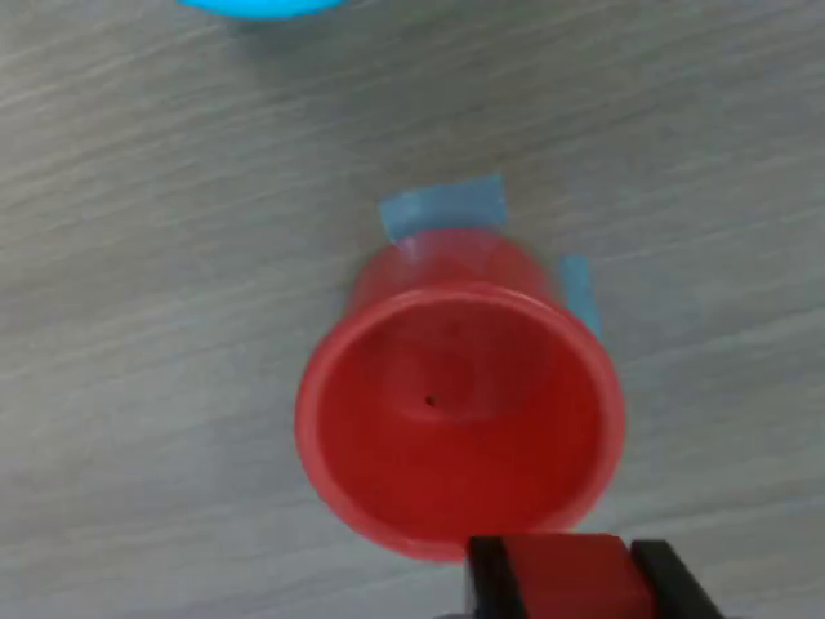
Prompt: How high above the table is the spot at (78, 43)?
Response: roughly 0.0 cm

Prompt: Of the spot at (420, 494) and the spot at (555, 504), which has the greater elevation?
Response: the spot at (555, 504)

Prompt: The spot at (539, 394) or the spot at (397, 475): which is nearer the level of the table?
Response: the spot at (539, 394)

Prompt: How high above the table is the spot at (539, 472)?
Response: roughly 5.3 cm

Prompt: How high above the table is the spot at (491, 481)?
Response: roughly 4.6 cm

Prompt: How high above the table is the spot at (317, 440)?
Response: roughly 6.7 cm

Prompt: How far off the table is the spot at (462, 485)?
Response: roughly 4.4 cm

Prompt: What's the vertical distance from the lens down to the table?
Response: roughly 26.8 cm

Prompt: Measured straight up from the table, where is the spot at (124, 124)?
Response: roughly 0.0 cm

